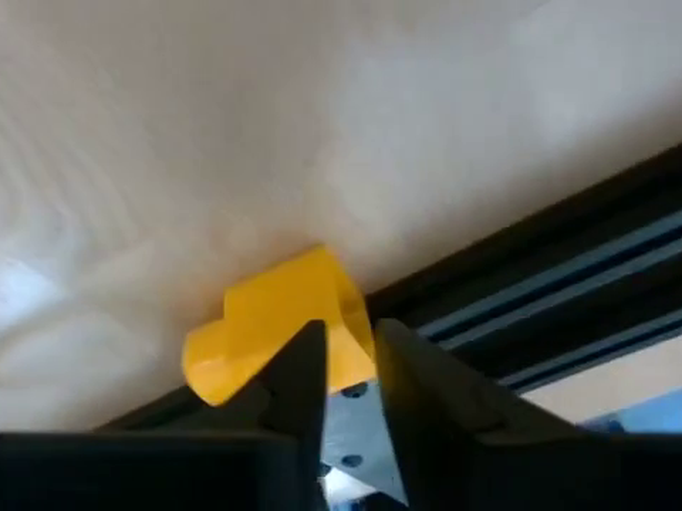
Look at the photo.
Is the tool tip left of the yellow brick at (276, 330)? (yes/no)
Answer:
No.
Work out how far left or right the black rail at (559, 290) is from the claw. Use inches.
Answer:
right: 2.6
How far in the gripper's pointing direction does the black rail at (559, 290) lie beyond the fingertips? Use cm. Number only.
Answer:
2.8
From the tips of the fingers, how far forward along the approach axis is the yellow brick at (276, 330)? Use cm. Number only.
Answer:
1.5
